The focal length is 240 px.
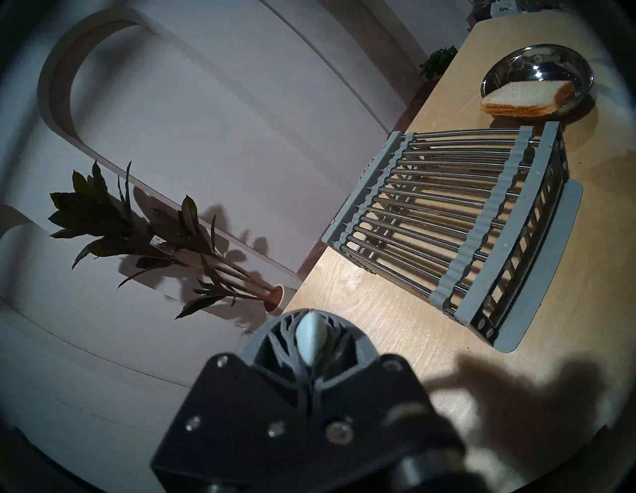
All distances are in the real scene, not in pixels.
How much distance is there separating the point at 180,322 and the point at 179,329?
6.0 cm

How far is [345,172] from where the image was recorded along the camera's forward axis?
175.0 centimetres

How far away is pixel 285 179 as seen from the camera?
1739 mm

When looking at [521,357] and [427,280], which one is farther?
[427,280]

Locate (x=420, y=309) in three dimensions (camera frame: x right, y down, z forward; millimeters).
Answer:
(138, 82, 298)

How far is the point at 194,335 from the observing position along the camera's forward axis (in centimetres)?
174.8

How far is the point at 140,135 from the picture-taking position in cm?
129.2

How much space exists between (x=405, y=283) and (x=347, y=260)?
0.18 metres

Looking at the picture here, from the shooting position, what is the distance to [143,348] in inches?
63.60

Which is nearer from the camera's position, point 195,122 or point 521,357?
point 521,357

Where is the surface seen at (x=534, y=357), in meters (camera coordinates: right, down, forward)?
(0.206, 0.104, 0.183)

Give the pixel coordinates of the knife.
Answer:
[310,335]

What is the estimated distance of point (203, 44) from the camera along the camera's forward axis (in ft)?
3.74

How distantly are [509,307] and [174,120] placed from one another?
173.9 cm

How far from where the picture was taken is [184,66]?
1.27 metres

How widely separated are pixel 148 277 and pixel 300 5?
208.9 cm

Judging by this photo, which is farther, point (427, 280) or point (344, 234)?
point (344, 234)

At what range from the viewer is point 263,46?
1.27 m
